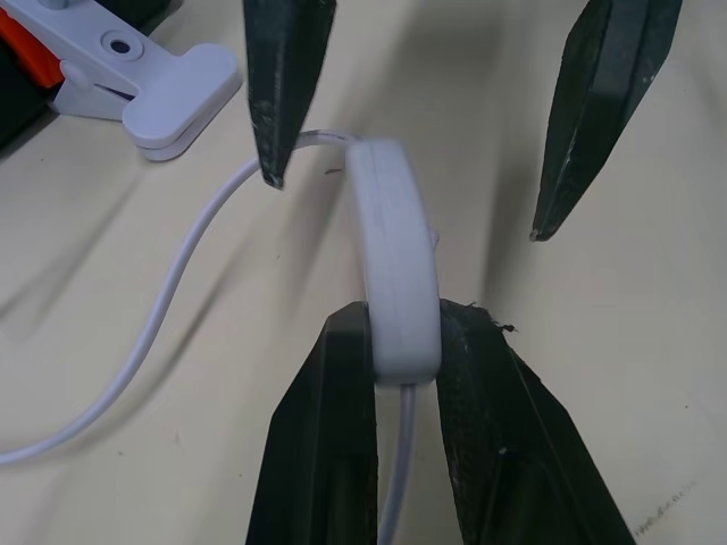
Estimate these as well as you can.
Determine the distance from point (403, 403) to the switch at pixel (395, 263). In inches, please. A rough figure will do.
Answer: 1 inch
Distance of the switch at pixel (395, 263) from the lens, in inches? A rough figure will do.
Answer: 3 inches
Based on this photo, what's the distance between point (531, 334) and point (591, 56), in inches? A rough figure will do.
Answer: 3 inches
